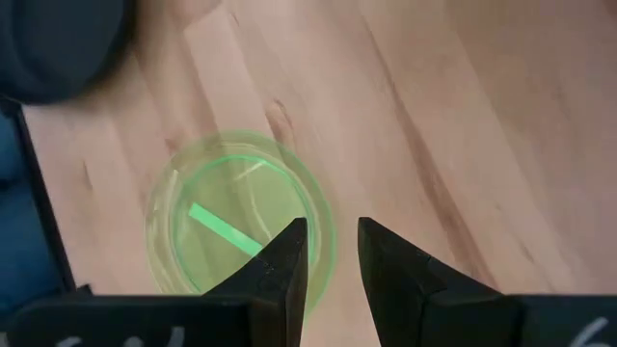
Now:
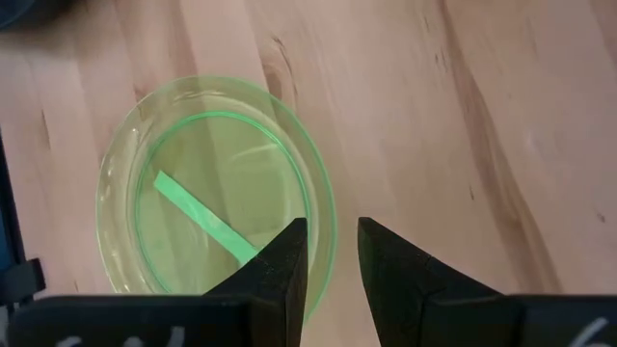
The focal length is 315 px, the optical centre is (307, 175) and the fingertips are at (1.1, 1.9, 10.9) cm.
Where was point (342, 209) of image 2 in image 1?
[336, 223]
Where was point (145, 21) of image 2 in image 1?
[170, 89]
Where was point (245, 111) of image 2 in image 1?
[257, 154]
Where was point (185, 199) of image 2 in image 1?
[216, 222]
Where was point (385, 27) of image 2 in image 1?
[352, 90]
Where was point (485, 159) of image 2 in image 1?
[425, 175]
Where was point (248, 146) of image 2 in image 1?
[262, 179]
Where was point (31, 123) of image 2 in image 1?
[75, 175]
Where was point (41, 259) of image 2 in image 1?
[92, 284]
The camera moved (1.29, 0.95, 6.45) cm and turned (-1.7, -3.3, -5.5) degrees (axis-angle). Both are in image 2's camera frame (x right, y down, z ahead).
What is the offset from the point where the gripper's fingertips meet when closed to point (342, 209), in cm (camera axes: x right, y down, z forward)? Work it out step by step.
Same point in image 1: (336, 223)
Lens distortion: small
With the camera's turn undone = (336, 223) rotated by (1.7, 3.3, 5.5) degrees = (350, 217)
Shift in x = 350 - 342 = 8 px, too small to triangulate
Depth ≈ 15.3 cm
Right of the camera = (x - centre x) · depth / focal length = (342 - 307) · 15.3 / 315 = 1.7 cm
Down from the camera = (y - centre y) · depth / focal length = (209 - 175) · 15.3 / 315 = 1.7 cm
Offset = (right, down, depth) - fingertips = (1.7, 1.7, 15.3) - (1.1, 1.9, 10.9) = (0.6, -0.2, 4.4) cm
Between the fingers? no
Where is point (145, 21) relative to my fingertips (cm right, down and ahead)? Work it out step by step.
Same point in image 1: (170, 89)
Lens distortion: small
With the camera's turn undone = (170, 89) rotated by (1.7, 3.3, 5.5) degrees = (199, 69)
Shift in x = 199 - 145 = 54 px
Pixels from centre = 199 - 307 = -108 px
Depth = (focal length · move right - pixels from centre · move ahead) / shift = (315 · 1.29 - (-108) · 6.45) / 54 = (406.35 - (-696.6)) / 54 = 1102.95 / 54 = 20.4 cm
Right of the camera ≈ -10.6 cm
Down from the camera ≈ -10.1 cm
Offset = (right, down, depth) - fingertips = (-10.6, -10.1, 20.4) - (1.1, 1.9, 10.9) = (-11.7, -12.0, 9.5) cm
Between the fingers? no
